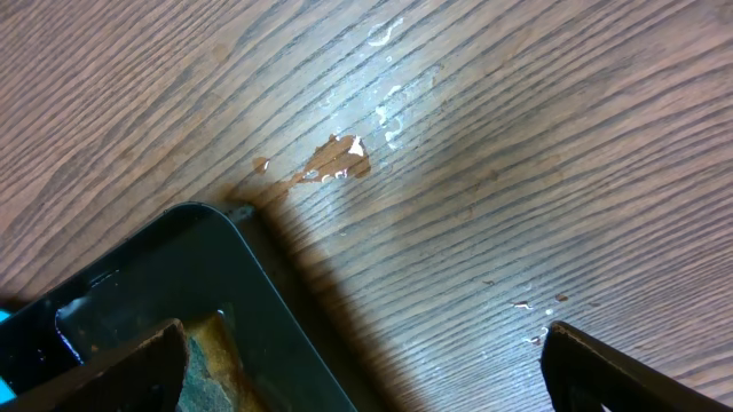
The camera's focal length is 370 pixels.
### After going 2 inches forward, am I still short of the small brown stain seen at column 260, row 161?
yes

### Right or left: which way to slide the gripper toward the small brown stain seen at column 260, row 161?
left

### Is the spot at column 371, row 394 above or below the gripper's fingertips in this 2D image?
below

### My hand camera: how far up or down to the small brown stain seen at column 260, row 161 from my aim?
0.2 inches up

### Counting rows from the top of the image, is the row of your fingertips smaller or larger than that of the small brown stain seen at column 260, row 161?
larger

